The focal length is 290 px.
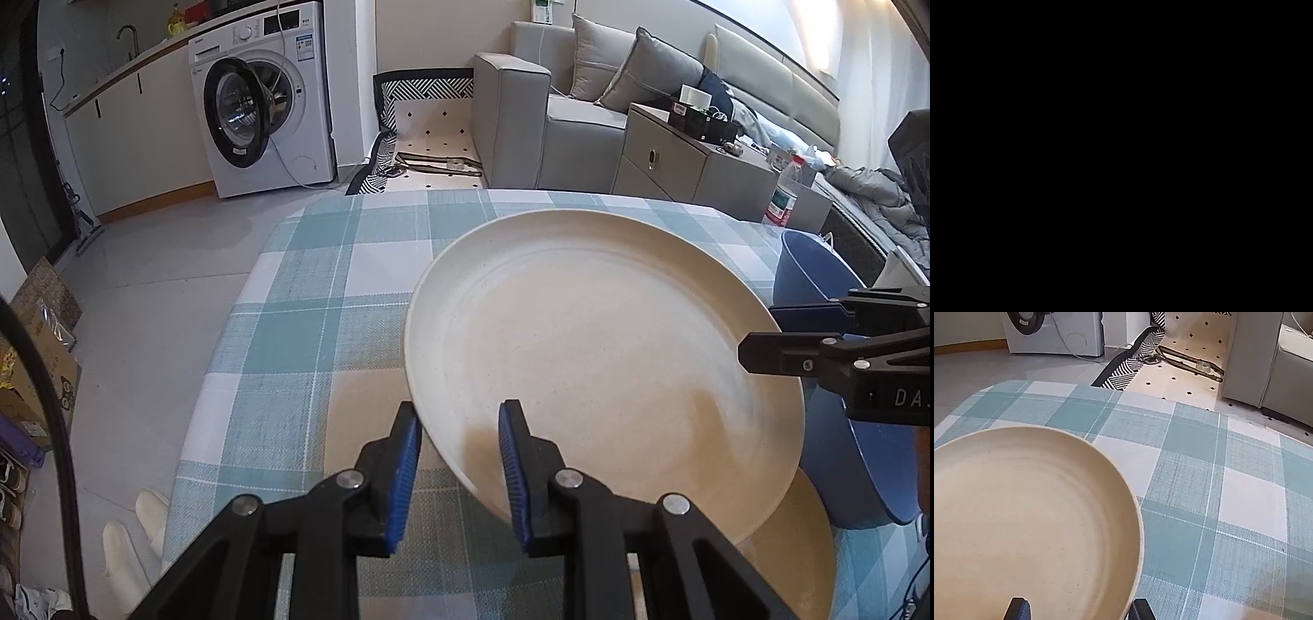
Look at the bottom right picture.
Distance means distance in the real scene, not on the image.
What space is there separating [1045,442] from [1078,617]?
124 mm

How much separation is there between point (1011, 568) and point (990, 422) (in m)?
0.282

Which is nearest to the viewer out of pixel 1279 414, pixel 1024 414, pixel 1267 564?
pixel 1267 564

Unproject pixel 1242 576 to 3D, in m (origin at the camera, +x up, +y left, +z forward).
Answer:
(-0.088, -0.106, 0.222)

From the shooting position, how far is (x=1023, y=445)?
0.207 metres

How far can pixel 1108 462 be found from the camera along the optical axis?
0.180 m

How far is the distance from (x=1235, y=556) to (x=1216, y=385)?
51.75 inches

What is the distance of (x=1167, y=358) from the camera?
157.7 cm

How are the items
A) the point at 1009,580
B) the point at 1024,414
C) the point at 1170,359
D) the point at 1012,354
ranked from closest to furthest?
1. the point at 1009,580
2. the point at 1024,414
3. the point at 1170,359
4. the point at 1012,354

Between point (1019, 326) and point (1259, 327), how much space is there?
117.4 centimetres

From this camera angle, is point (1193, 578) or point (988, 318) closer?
point (1193, 578)

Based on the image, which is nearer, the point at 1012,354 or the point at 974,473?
the point at 974,473

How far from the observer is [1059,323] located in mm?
1447

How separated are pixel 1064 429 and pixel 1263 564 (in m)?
0.268

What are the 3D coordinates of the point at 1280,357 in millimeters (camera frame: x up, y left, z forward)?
(470, -641, 998)

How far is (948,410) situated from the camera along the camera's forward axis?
1.293 m

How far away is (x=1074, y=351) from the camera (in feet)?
5.110

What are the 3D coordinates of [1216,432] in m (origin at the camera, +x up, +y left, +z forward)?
(0.047, -0.120, 0.358)

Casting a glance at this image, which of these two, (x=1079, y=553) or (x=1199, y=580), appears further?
(x=1199, y=580)

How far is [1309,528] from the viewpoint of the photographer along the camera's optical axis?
0.259 m

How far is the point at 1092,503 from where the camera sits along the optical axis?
0.176 meters

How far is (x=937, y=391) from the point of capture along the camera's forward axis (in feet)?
4.842

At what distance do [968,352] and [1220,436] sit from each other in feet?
7.081
